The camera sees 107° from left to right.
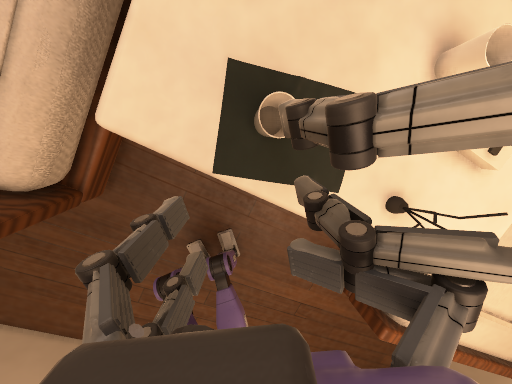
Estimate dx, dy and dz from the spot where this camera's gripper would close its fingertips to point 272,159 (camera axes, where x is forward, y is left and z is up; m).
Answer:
(0.261, -0.031, 0.100)

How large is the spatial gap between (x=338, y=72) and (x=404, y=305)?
0.438 metres

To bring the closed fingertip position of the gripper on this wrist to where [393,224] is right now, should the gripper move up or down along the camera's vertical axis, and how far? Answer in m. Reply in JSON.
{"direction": "down", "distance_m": 0.057}

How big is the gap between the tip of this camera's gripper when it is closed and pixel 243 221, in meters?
1.100

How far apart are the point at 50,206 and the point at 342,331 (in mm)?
2079

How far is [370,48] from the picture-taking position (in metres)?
0.386

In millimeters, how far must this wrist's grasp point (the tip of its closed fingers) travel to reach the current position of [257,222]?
1114

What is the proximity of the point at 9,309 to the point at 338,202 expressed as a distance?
199.9 cm

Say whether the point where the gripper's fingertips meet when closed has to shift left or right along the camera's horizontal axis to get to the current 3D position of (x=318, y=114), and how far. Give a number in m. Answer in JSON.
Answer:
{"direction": "right", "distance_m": 0.020}

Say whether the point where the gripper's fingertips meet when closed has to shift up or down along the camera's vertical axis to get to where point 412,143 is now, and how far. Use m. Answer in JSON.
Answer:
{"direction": "up", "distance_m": 0.043}

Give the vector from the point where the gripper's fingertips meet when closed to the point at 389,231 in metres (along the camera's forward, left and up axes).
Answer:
(-0.072, -0.051, 0.013)

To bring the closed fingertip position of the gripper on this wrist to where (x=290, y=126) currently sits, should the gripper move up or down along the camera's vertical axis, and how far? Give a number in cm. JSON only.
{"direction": "up", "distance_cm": 6.2}

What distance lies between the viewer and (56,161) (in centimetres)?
67.7

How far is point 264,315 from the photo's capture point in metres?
1.452

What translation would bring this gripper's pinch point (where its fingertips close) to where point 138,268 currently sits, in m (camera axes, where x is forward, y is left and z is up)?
(-0.056, 0.064, -0.009)

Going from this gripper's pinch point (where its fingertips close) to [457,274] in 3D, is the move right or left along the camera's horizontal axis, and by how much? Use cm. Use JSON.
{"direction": "right", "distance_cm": 6.9}

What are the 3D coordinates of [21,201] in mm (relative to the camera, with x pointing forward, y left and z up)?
(628, 774, -31)

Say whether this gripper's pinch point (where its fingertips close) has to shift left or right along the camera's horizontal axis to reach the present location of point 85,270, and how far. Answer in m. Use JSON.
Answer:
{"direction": "left", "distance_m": 0.077}

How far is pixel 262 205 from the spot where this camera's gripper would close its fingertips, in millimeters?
1078

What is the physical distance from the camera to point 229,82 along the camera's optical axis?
0.363 meters
